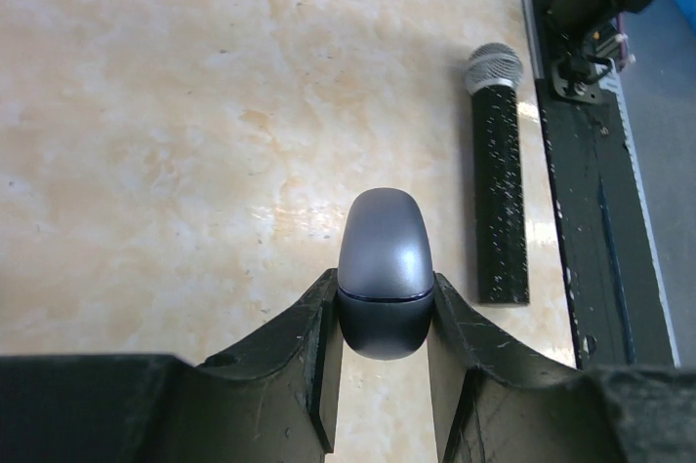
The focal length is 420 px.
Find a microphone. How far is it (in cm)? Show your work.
Pixel: (496, 68)
Opposite edges: (474, 174), (521, 173)
Span in pixels = √((521 - 474)² + (174 - 173)²) = 47 px
True span ≈ 3.8 cm
Distance from the camera = focal length × true span / span in pixels = 420 × 3.8 / 47 = 34.0 cm
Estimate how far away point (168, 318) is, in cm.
25.3
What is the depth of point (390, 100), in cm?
36.1
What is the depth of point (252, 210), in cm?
29.0
